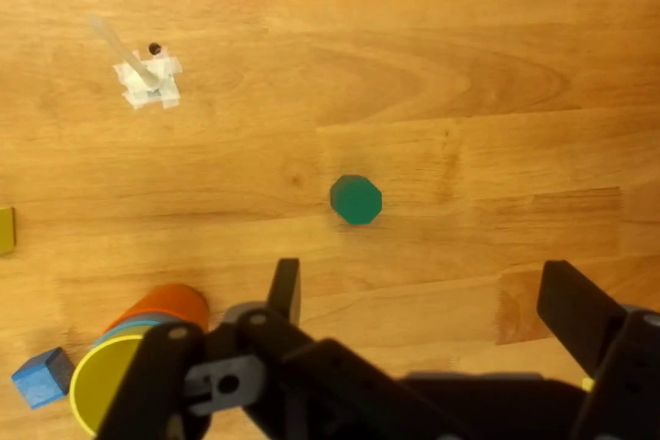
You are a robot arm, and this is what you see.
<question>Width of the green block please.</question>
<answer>Around 0.045 m</answer>
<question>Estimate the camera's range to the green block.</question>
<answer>Around 0.361 m</answer>
